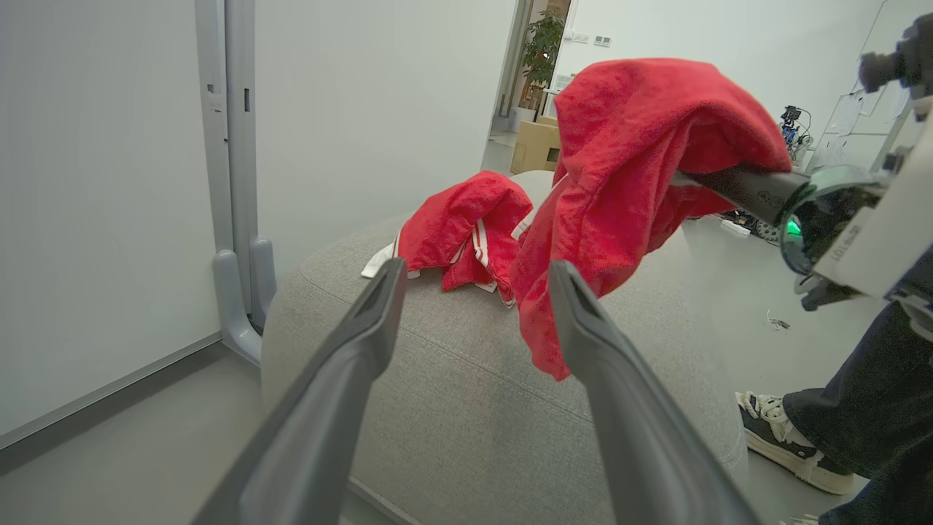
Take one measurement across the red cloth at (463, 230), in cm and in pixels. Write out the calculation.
Actual size: about 12.6 cm
Edges: (450, 289), (477, 174)
Apparent size = sqrt((477 - 450)^2 + (289 - 174)^2) = 118 px
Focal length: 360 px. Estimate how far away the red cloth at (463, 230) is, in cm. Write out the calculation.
Depth = focal length * actual size / apparent size = 360 * 12.6 / 118 = 38.4 cm
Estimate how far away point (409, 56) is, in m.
0.839
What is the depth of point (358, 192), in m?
0.853
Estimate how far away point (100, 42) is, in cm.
37.1
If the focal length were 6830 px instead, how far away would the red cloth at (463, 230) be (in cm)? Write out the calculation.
Depth = focal length * actual size / apparent size = 6830 * 12.6 / 118 = 729.3 cm
